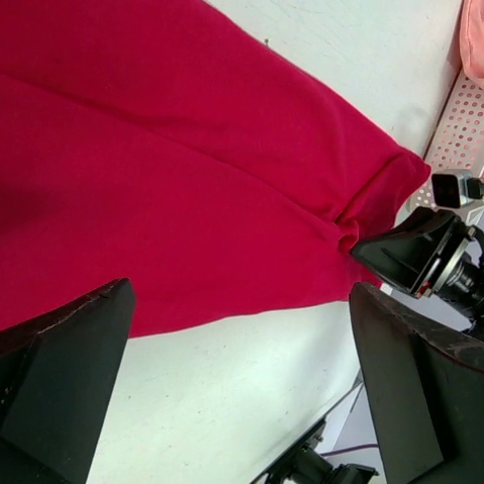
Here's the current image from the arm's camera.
Side offset from my fingertips to the red cloth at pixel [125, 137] (mm)?
left: 56 mm
What is the forward (approach-axis) distance from the jaw tips to the red cloth (mm)?
about 75 mm
